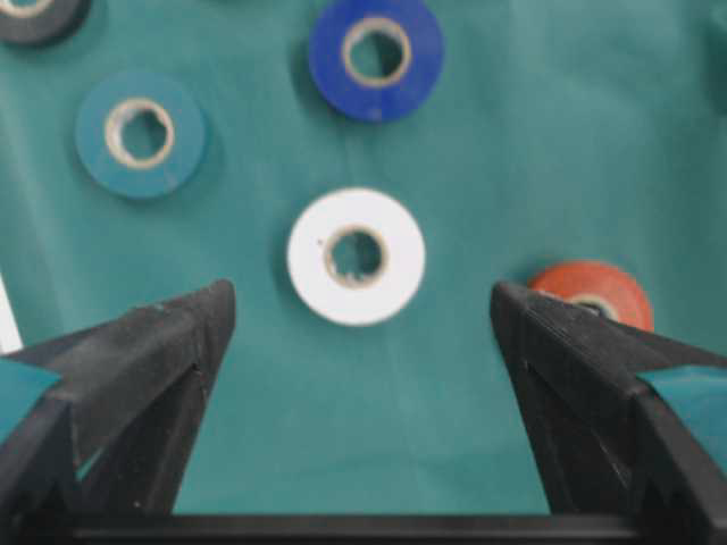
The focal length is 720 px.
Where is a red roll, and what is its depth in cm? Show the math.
Location: (591, 288)
Opposite edges: (546, 267), (652, 306)
Span in pixels = sqrt((652 - 546)^2 + (306 - 267)^2) = 113 px
True span: about 6.4 cm
Depth = focal length * true span / span in pixels = 720 * 6.4 / 113 = 40.8 cm
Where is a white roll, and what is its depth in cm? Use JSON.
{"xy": [356, 258], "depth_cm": 42.9}
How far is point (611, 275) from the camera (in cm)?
41.1
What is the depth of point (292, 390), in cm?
43.4
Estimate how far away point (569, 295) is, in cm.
41.2
